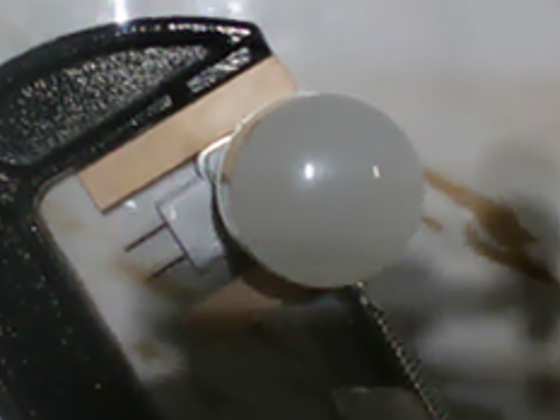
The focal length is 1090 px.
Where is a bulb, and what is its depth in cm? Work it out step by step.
Position in the image: (319, 194)
Edge pixels: (218, 190), (421, 190)
Span in the image = 421 − 218 = 203 px
Physical span ≈ 5.0 cm
Depth = focal length × physical span / span in the image = 1090 × 5.0 / 203 = 26.8 cm
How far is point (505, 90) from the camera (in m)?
0.374
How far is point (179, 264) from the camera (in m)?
0.373
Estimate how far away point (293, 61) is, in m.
0.373
